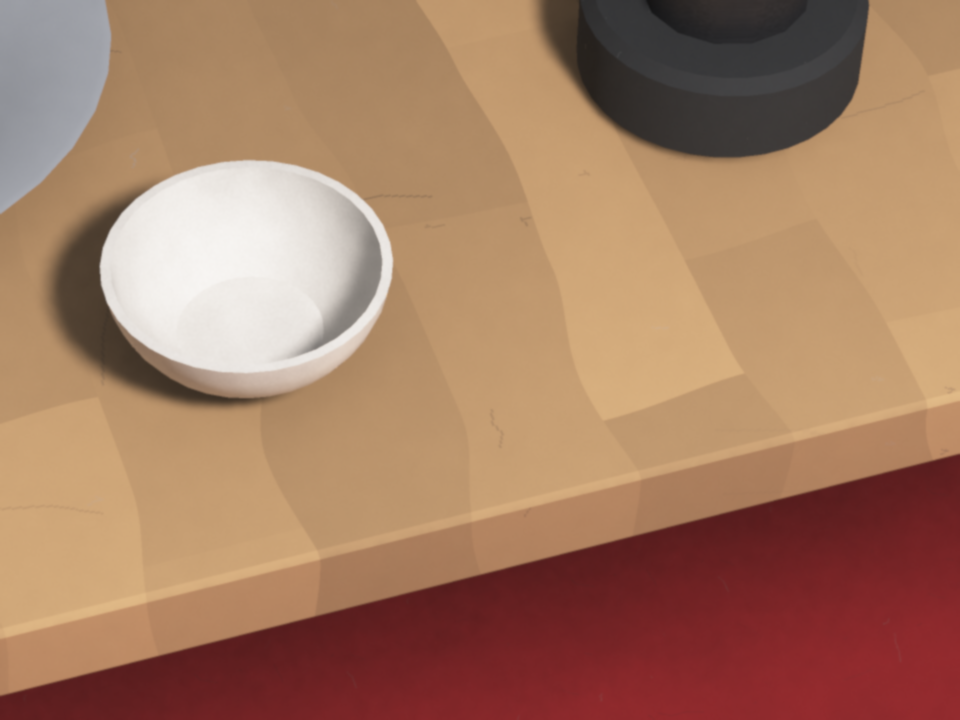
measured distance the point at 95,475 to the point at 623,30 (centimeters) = 22.5
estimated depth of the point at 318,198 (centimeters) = 98.6
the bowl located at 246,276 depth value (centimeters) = 99.6
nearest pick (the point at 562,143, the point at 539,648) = point at 562,143
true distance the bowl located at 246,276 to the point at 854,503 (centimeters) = 84.4
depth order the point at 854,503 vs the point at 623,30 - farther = point at 854,503
